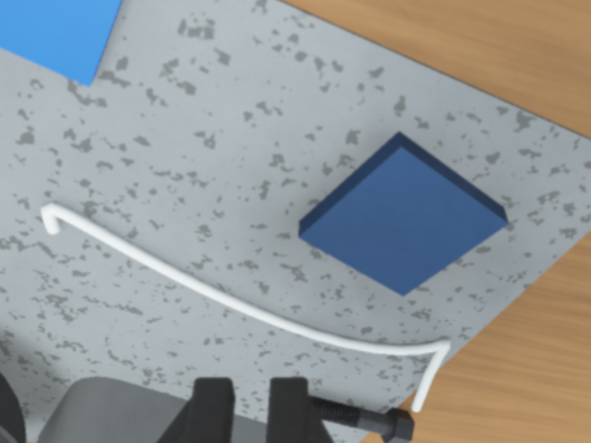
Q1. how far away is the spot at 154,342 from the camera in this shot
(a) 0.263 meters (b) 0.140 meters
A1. a

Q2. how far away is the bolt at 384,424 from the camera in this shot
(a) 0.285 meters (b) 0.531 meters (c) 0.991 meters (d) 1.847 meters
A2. a

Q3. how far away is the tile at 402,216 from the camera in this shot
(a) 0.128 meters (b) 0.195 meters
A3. b

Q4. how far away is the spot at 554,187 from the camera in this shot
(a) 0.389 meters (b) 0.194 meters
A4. b

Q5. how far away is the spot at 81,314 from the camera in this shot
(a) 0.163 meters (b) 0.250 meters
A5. b

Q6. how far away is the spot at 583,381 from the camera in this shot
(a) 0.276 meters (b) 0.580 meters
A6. a

